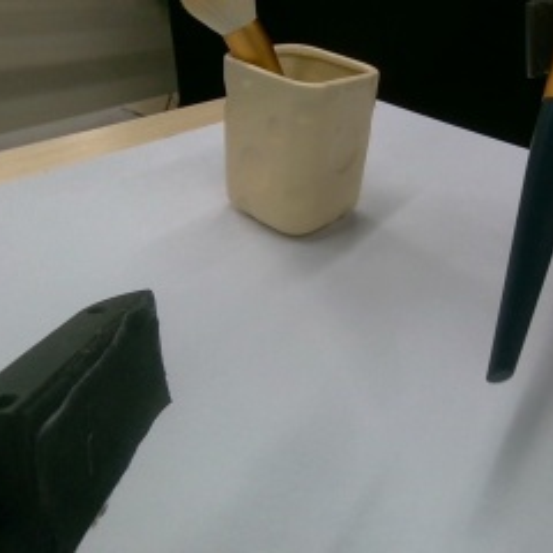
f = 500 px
the cup range from camera: 30 cm
the cup longest visible dimension: 14 cm
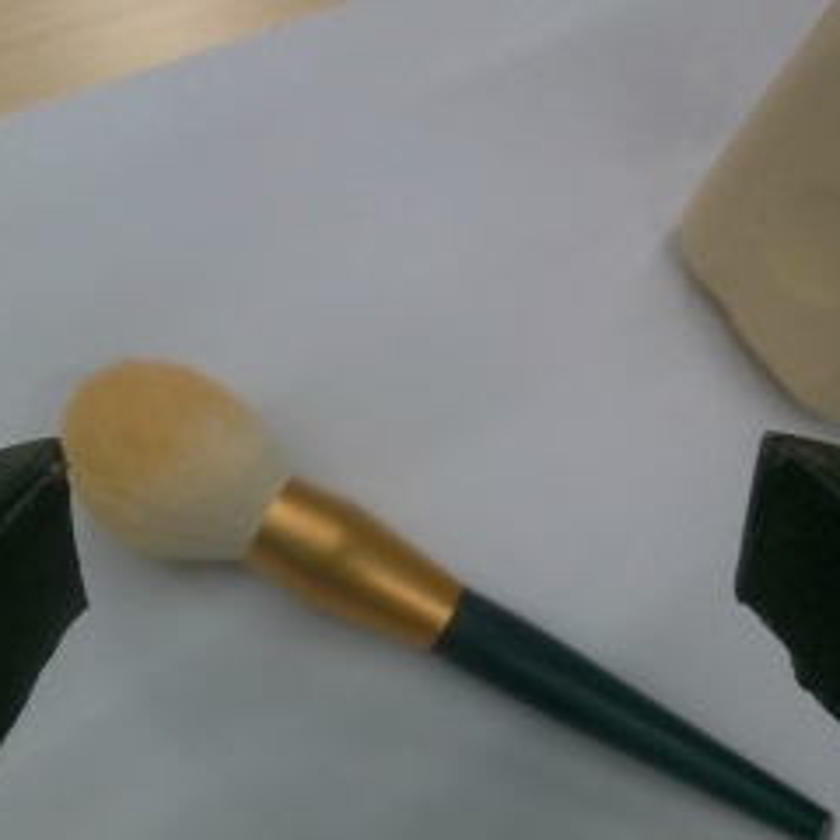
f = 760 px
the brush handle range from camera: 16 cm
the gold ferrule longest visible dimension: 4 cm
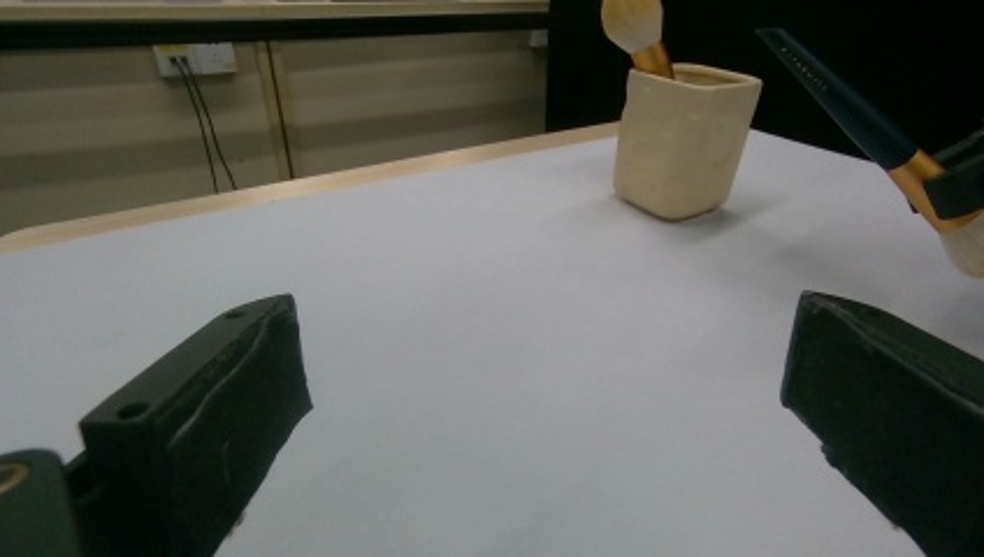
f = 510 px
the brush seen at <892, 152> range from camera: 25 cm
